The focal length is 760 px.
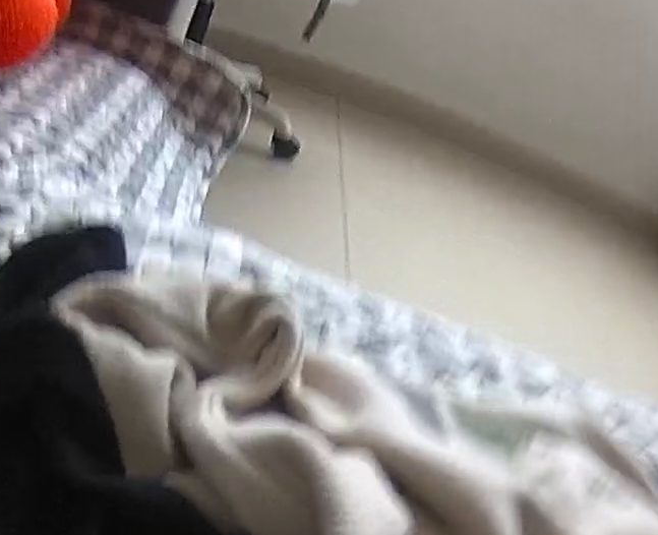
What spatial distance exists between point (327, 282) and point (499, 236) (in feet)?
4.928

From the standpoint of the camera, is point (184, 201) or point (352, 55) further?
point (352, 55)

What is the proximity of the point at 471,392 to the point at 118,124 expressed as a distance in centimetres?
37.0

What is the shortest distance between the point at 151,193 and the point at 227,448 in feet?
1.419

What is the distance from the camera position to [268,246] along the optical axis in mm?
1343

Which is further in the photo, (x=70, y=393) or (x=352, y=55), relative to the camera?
(x=352, y=55)

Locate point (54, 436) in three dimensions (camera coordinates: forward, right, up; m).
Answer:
(0.205, -0.079, -0.046)

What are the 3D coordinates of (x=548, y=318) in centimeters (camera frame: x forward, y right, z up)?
(159.3, 47.0, -9.6)

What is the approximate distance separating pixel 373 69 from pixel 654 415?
78.10 inches

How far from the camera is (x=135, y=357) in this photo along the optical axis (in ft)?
0.673

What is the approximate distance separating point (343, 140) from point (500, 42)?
685mm

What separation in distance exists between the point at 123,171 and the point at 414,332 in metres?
0.271

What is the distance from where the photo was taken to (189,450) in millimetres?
185

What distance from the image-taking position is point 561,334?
5.104 feet

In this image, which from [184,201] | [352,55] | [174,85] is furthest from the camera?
[352,55]

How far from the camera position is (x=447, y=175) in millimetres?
2081

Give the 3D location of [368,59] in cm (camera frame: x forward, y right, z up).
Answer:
(230.2, 12.5, 65.0)

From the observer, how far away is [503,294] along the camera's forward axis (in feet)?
5.201

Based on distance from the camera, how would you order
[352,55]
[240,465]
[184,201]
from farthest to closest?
[352,55], [184,201], [240,465]

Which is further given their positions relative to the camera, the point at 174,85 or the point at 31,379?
the point at 174,85

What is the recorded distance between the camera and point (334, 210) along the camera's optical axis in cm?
158.9

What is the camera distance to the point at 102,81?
640mm

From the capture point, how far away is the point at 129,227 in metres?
0.387
